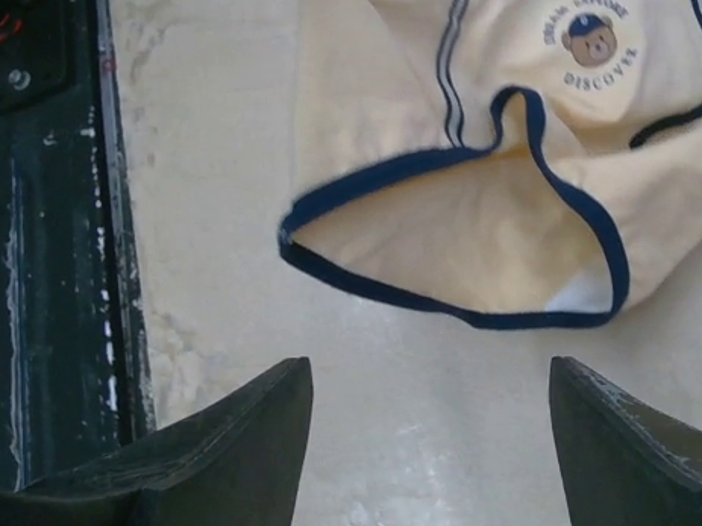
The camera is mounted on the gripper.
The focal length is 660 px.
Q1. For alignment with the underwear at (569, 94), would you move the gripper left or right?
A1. Looks like right.

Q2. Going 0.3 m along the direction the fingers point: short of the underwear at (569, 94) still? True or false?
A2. False

